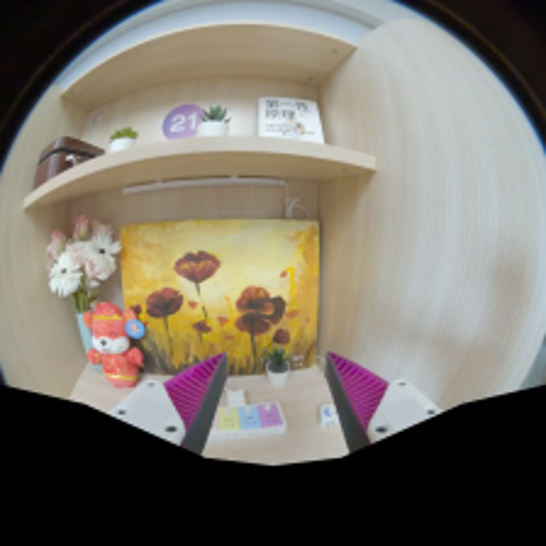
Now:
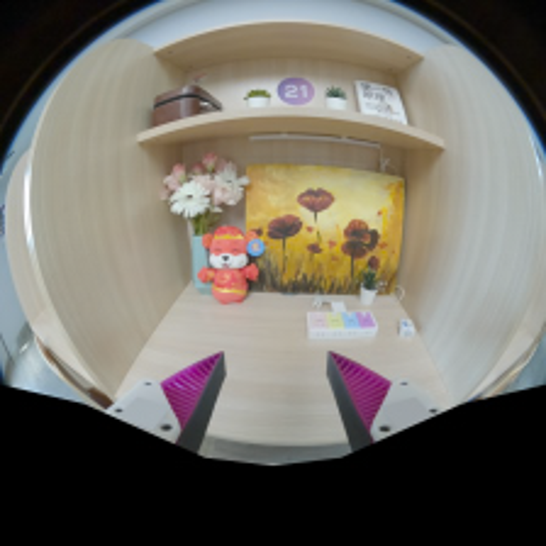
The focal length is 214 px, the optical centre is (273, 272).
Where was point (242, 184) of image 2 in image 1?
[113, 252]
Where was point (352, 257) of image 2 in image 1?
[251, 333]
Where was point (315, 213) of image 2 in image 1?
[197, 284]
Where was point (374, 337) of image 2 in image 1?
[283, 434]
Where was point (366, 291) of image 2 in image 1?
[274, 373]
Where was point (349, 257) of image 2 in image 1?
[248, 333]
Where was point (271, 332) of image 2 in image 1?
hidden
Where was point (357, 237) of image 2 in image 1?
[254, 309]
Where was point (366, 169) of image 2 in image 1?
[267, 216]
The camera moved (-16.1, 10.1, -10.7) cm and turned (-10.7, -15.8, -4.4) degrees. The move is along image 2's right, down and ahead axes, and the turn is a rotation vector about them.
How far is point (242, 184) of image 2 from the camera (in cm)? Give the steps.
Same point in image 1: (113, 252)
Lens distortion: too large to triangulate
Estimated depth ≈ 57.1 cm
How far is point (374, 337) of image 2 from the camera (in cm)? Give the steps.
Same point in image 1: (283, 434)
Lens distortion: too large to triangulate
Estimated depth ≈ 49.6 cm
